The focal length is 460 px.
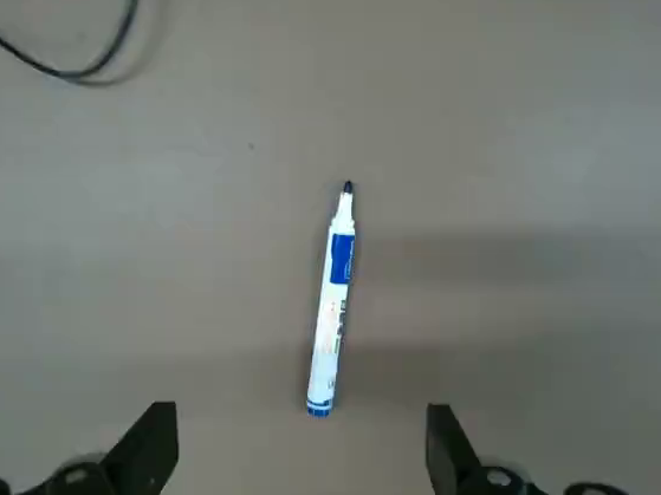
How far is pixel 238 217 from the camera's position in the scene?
0.268 m

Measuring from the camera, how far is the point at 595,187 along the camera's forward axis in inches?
10.47

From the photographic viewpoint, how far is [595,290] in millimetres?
269

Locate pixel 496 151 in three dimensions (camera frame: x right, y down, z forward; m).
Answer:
(0.095, -0.055, 0.265)

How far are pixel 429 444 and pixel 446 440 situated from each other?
0.019 m

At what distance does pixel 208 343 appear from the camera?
272 mm

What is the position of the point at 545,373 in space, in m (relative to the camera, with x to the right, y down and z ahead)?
(0.129, 0.076, 0.272)

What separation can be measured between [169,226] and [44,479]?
177 mm

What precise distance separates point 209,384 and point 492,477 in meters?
0.210

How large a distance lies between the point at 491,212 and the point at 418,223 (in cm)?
4.3

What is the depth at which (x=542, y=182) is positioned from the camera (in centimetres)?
26.6

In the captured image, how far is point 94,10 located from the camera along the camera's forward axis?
26.1 centimetres

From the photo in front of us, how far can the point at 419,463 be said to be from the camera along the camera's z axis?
0.903 feet

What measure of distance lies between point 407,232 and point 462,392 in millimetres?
103

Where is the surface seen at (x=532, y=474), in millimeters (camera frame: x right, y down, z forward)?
(125, 140, 276)

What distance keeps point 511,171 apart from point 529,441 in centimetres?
16.3

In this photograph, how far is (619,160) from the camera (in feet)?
0.869

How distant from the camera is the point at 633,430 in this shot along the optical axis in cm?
27.4
